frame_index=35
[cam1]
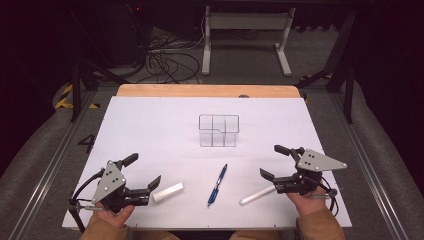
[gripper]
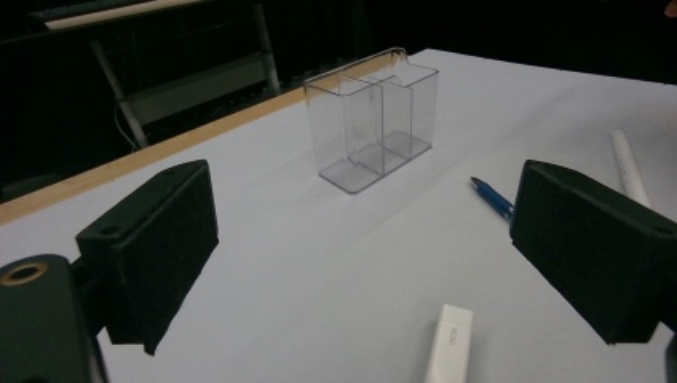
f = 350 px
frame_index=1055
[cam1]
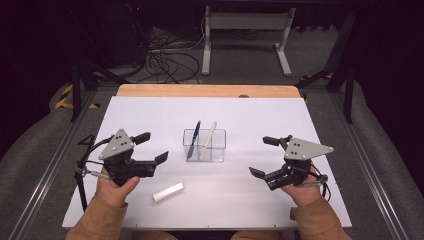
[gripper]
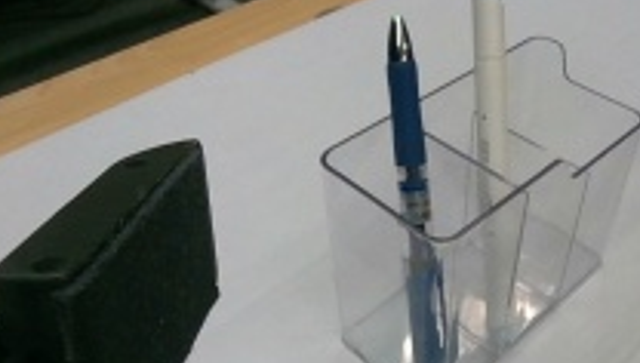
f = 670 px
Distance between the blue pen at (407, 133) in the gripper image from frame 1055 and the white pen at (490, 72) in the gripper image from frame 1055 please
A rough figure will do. Looks like 5 cm.
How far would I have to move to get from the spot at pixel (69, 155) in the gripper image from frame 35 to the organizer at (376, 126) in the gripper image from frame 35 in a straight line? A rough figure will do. They're about 202 cm apart.
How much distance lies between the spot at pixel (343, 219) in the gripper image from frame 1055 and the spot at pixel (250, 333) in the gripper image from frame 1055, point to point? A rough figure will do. About 10 cm, straight-line.
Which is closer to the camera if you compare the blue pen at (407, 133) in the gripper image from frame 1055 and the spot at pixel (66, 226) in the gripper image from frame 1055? The spot at pixel (66, 226) in the gripper image from frame 1055 is the nearer one.
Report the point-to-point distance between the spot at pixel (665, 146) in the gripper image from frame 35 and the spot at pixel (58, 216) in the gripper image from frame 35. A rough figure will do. Looks like 63 cm.
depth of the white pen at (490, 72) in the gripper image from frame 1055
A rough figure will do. Roughly 26 cm.
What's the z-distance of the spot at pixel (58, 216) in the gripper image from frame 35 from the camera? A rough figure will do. About 37 cm.
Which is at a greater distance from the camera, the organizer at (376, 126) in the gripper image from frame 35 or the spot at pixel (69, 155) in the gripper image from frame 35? I'd go with the spot at pixel (69, 155) in the gripper image from frame 35.
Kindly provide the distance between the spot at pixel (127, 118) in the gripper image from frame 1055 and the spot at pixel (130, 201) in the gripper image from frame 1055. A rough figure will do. I'd say 38 cm.
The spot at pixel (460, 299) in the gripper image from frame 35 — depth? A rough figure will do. The camera is 24 cm from the spot at pixel (460, 299) in the gripper image from frame 35.
